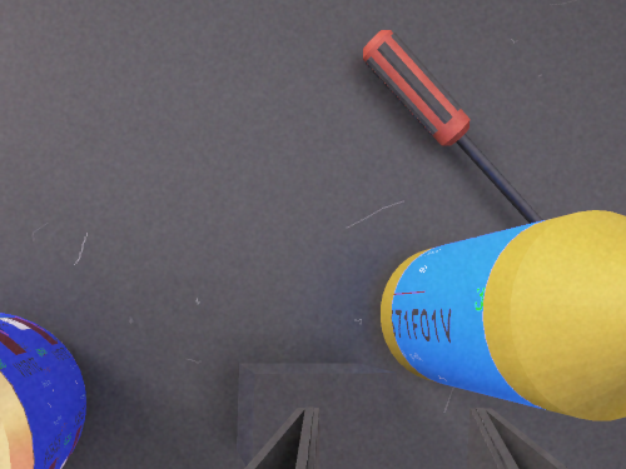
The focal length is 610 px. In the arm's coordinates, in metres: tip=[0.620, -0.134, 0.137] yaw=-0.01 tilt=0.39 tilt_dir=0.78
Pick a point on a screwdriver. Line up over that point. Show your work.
Screwdriver: pixel (433, 106)
Spot straight below the gripper: (287, 380)
Gap right in the picture: about 0.072 m
Gap up in the picture: about 0.119 m
Picture right, in the arm's axes = (cos(yaw), sin(yaw)) = (cos(-0.01), sin(-0.01)) = (1.000, -0.010)
Picture up, in the arm's axes = (-sin(yaw), cos(yaw)) = (0.010, 1.000)
Move = gap right * picture right + gap up * picture up = 0.072 * (1.000, -0.010) + 0.119 * (0.010, 1.000) = (0.073, 0.118) m
Target = tip + move = (0.620, -0.134) + (0.073, 0.118) = (0.693, -0.016) m
Length of the move = sqrt(0.073^2 + 0.118^2) = 0.139 m
Lined up to begin with (within 0.02 m)? 0.139 >= 0.02, so no
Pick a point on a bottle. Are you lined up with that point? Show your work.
Bottle: pixel (551, 315)
Spot straight below the gripper: (287, 380)
Gap right in the picture: about 0.060 m
Gap up in the picture: about 0.024 m
Picture right, in the arm's axes = (cos(yaw), sin(yaw)) = (cos(-0.01), sin(-0.01)) = (1.000, -0.010)
Picture up, in the arm's axes = (-sin(yaw), cos(yaw)) = (0.010, 1.000)
Move = gap right * picture right + gap up * picture up = 0.060 * (1.000, -0.010) + 0.024 * (0.010, 1.000) = (0.060, 0.023) m
Target = tip + move = (0.620, -0.134) + (0.060, 0.023) = (0.680, -0.111) m
Length of the move = sqrt(0.060^2 + 0.023^2) = 0.064 m
Lined up (within 0.02 m)? 0.064 >= 0.02, so no
